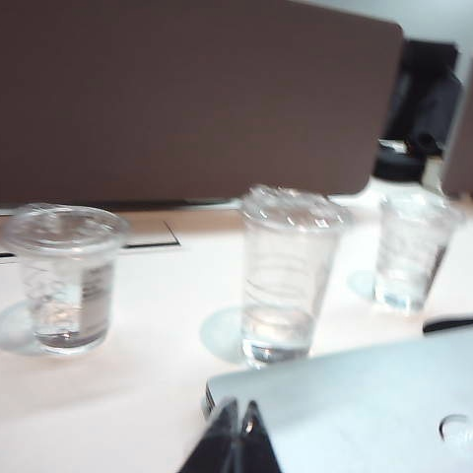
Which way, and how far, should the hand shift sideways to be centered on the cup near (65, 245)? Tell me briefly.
6.2 inches to the left, more or less.
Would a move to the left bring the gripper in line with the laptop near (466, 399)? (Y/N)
N
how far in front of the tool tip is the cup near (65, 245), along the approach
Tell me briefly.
8.8 inches ahead.
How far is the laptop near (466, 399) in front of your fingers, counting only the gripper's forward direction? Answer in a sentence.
I'd say 7.6 inches.
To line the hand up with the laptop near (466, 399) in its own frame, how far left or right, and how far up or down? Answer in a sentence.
It's 6.1 inches to the right and 8.3 inches down.
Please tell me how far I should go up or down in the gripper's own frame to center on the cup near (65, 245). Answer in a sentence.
In the tool frame, the vertical correction needed to align with the cup near (65, 245) is 3.5 inches down.
